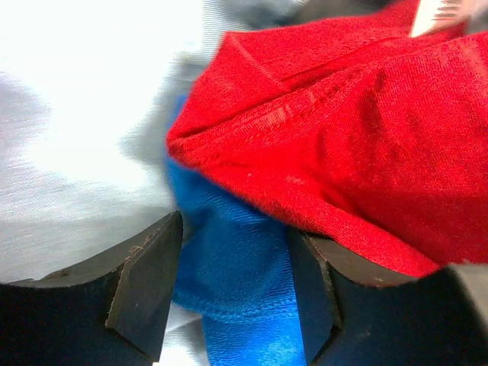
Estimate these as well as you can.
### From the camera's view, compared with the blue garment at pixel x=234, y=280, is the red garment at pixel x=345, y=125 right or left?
Right.

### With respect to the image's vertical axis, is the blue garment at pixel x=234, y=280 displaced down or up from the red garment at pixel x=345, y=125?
Down.

